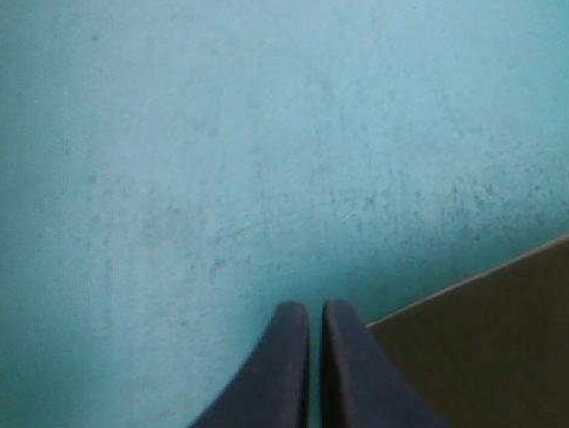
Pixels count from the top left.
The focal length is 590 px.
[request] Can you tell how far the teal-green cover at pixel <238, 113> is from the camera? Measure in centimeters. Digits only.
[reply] 35.1
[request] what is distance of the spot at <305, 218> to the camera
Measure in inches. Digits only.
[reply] 13.9
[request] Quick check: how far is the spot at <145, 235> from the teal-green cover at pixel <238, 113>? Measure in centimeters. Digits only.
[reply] 9.3
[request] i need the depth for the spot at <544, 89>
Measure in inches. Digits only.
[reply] 18.5
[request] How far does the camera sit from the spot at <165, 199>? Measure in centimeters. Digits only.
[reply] 32.1
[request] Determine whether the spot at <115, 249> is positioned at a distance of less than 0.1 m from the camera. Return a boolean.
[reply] False
